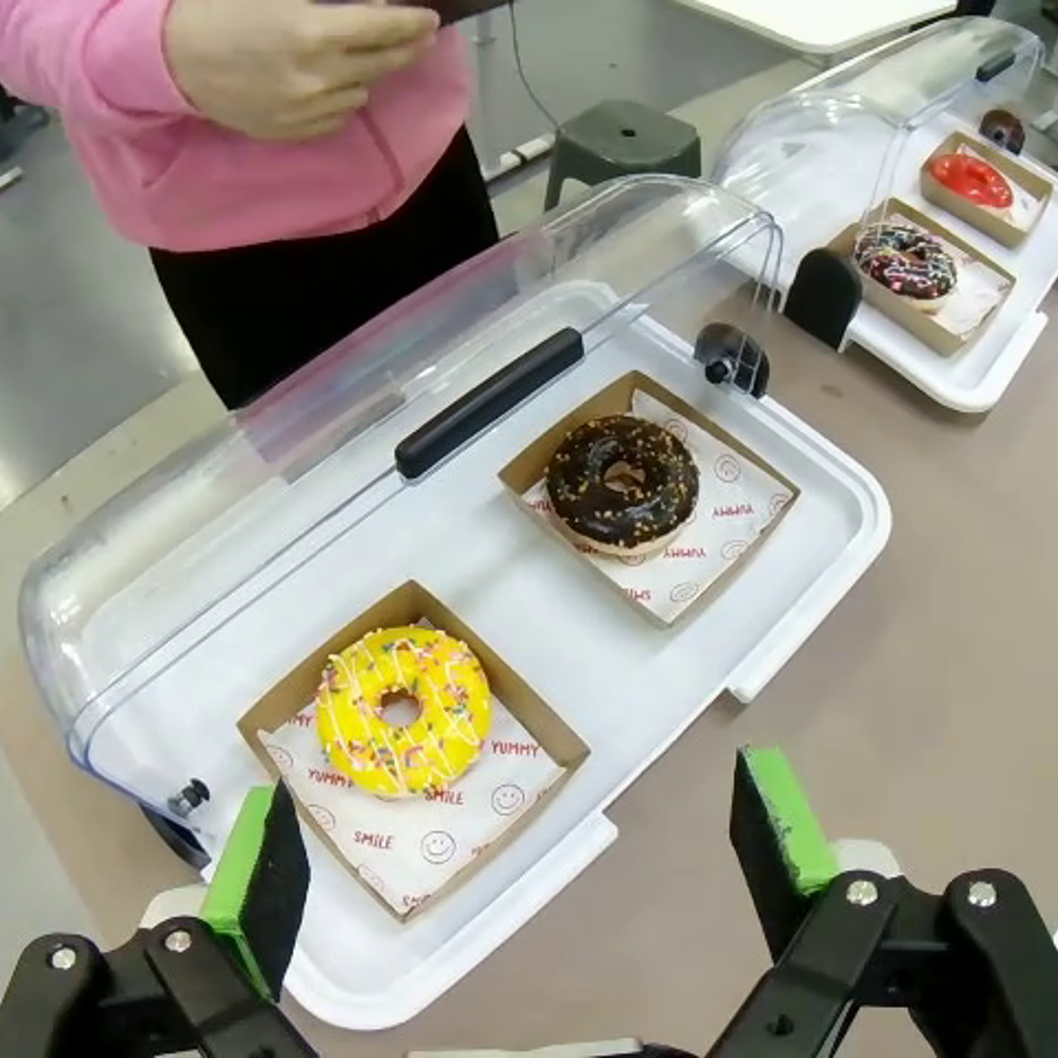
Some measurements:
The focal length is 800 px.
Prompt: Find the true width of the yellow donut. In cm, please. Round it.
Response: That'd be about 9 cm.

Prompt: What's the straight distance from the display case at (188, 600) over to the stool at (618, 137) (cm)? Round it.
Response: Close to 163 cm.

